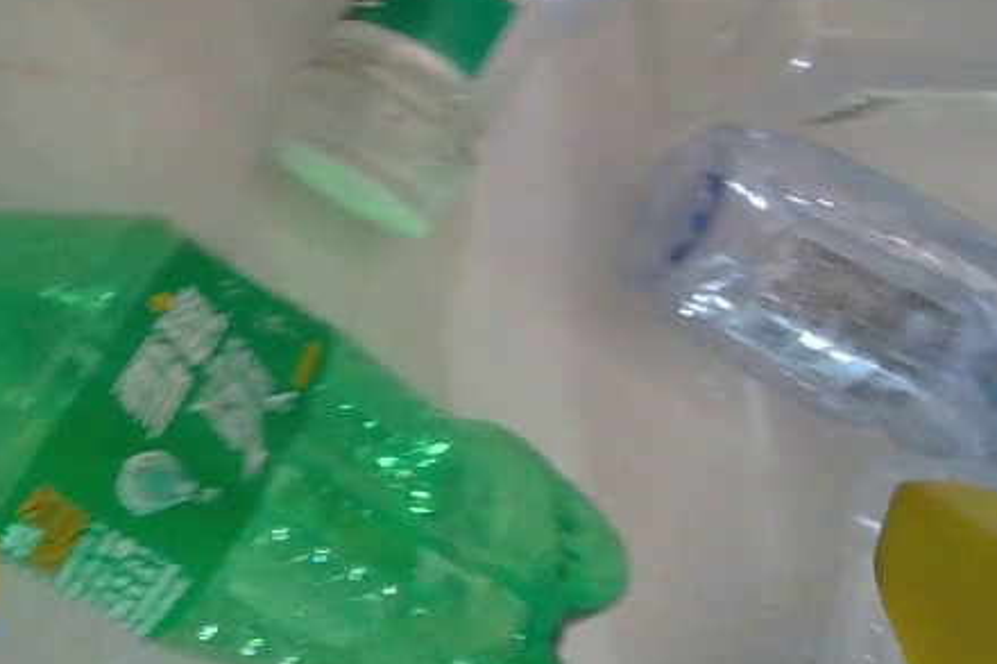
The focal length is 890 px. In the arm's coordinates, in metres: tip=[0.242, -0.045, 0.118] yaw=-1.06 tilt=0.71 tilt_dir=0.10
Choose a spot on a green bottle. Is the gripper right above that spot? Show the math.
Green bottle: at (216, 477)
Going straight down, the gripper lands at: (335, 484)
Gap right in the image ≈ -0.018 m
Gap up in the image ≈ 0.002 m
Image right, in the arm's axes = (cos(yaw), sin(yaw)) = (cos(-1.06), sin(-1.06)) = (0.489, -0.872)
Image up, in the arm's axes = (-sin(yaw), cos(yaw)) = (0.872, 0.489)
Move = gap right * image right + gap up * image up = -0.018 * (0.489, -0.872) + 0.002 * (0.872, 0.489) = (-0.007, 0.017) m
Goal = tip + move = (0.242, -0.045) + (-0.007, 0.017) = (0.235, -0.028) m
Distance to move = sqrt((-0.007)^2 + 0.017^2) = 0.018 m
Lined up (within 0.02 m)? 0.018 < 0.02, so yes
